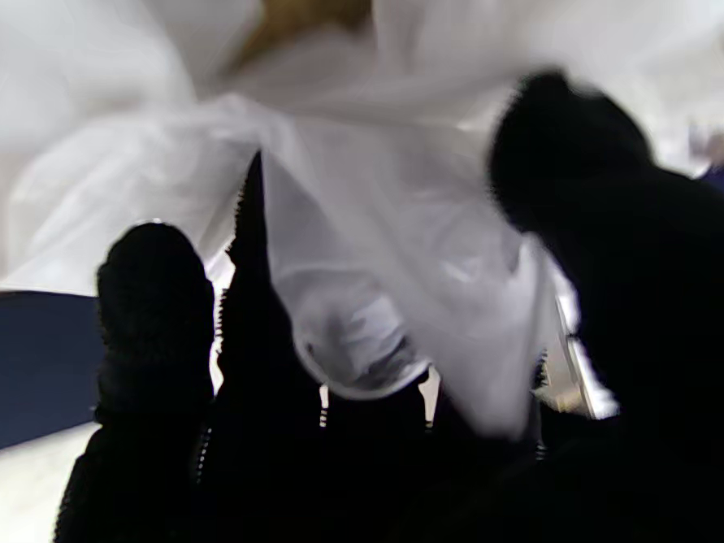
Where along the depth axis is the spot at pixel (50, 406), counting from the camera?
Roughly 211 mm.
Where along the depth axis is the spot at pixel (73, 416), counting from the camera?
Roughly 214 mm.
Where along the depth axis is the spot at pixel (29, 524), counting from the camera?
Roughly 497 mm.
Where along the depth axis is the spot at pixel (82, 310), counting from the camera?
Roughly 222 mm.
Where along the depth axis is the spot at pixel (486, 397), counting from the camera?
Roughly 93 mm.
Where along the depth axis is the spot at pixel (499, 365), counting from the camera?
Roughly 95 mm.
